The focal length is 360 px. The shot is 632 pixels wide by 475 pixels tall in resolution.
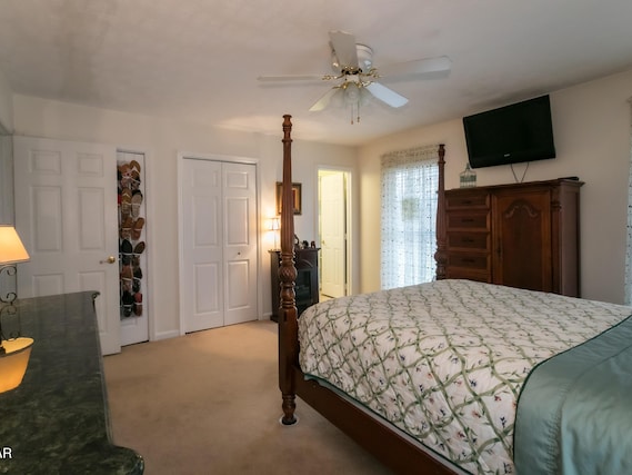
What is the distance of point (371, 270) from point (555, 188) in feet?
9.23

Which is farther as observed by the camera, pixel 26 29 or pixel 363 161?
pixel 363 161

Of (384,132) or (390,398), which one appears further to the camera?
(384,132)

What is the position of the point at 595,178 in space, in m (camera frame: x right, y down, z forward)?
(2.42, -0.51, 3.08)

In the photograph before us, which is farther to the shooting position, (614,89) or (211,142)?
(211,142)

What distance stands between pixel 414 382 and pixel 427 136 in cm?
363

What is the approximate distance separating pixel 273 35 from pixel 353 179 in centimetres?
336

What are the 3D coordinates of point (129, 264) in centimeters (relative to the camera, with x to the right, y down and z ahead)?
(-196, 28, 376)

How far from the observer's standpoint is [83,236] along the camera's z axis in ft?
11.1

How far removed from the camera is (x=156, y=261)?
3.89 m

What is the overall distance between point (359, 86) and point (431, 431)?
202 cm

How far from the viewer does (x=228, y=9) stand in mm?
1953

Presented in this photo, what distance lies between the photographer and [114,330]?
352 centimetres

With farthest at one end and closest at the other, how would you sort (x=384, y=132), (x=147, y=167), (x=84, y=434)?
(x=384, y=132) > (x=147, y=167) > (x=84, y=434)

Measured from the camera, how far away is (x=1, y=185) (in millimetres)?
2938

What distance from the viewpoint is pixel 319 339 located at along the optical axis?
6.68 ft

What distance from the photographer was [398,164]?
4.73m

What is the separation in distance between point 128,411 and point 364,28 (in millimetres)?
2937

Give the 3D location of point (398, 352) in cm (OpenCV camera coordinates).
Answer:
(36, 50, 157)

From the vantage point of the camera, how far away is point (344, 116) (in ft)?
12.8

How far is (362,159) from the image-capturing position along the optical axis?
17.8ft

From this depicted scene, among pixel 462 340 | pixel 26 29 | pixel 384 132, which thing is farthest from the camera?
pixel 384 132

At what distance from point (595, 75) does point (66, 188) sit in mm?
4719
